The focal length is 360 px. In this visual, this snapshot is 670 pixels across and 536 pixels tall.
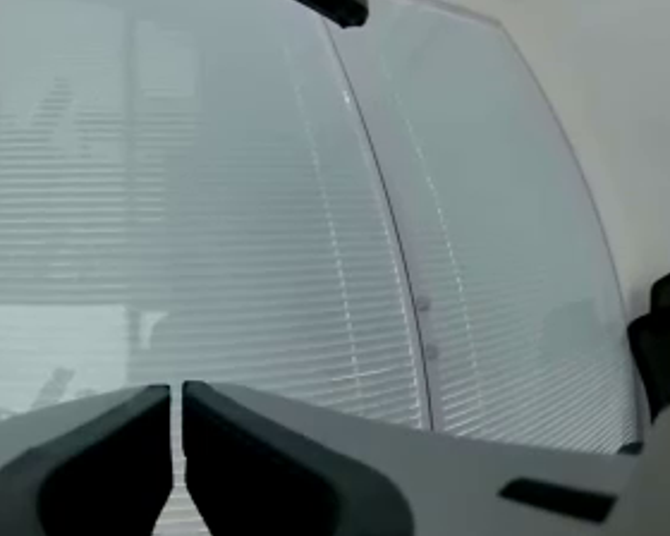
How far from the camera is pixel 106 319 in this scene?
0.574 meters

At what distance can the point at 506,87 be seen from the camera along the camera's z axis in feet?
4.811

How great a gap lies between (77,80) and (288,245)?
2.138 ft

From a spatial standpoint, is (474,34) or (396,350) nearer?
(396,350)

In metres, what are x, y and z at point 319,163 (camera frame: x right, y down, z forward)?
(-0.030, -0.255, 0.895)

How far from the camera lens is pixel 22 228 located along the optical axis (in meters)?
0.515

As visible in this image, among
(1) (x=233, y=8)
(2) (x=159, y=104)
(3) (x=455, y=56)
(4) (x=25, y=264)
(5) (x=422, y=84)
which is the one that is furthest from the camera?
(3) (x=455, y=56)

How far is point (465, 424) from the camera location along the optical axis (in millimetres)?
917

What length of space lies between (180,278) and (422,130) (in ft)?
2.790

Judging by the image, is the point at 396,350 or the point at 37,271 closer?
the point at 37,271

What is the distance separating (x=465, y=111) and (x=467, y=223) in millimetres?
445

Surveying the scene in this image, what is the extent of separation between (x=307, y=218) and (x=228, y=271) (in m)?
0.229

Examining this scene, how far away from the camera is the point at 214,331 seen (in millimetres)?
675

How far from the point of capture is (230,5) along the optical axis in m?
0.915

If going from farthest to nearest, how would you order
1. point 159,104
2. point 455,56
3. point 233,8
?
1. point 455,56
2. point 233,8
3. point 159,104

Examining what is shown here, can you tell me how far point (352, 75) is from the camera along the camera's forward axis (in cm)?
104.8

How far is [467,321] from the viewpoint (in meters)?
0.996

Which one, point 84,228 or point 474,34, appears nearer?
point 84,228

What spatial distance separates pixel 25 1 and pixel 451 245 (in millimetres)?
1402

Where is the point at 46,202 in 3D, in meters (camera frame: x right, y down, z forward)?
(-0.560, -0.123, 0.549)

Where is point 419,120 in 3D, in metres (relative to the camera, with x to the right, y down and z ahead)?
(0.281, -0.439, 1.125)

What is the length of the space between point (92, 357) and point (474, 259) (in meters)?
0.982

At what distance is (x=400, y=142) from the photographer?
1.055m
